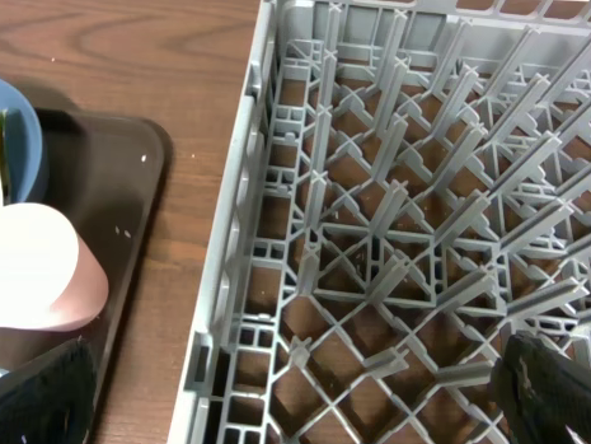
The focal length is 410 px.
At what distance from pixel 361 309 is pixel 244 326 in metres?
0.089

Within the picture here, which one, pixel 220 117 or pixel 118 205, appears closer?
pixel 118 205

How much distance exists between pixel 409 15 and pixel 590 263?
26.6 centimetres

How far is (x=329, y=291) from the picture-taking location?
311mm

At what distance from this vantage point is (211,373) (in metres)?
0.230

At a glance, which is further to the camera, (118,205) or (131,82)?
(131,82)

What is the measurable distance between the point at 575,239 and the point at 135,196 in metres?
0.369

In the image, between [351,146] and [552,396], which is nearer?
[552,396]

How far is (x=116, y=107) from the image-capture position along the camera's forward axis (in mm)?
396

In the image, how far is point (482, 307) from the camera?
312mm

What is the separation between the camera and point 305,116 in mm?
379

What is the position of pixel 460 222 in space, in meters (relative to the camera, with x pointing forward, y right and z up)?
(0.294, 0.117, 0.000)

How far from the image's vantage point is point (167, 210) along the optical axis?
1.157 ft

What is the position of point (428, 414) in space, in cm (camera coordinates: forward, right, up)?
(29.0, 9.4, -13.5)

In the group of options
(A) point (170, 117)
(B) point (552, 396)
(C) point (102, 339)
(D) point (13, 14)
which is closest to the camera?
(B) point (552, 396)

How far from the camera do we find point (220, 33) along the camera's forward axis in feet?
1.448

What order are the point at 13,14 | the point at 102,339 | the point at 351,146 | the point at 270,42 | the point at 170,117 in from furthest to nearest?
the point at 13,14 > the point at 170,117 > the point at 351,146 > the point at 270,42 > the point at 102,339

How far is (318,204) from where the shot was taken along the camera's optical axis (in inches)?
11.45

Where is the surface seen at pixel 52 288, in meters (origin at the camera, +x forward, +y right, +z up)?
(0.234, -0.140, -0.038)

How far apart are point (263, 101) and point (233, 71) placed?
12.0 cm

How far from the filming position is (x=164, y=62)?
1.386 ft

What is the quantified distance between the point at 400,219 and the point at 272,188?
0.362 ft

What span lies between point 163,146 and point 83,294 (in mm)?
163
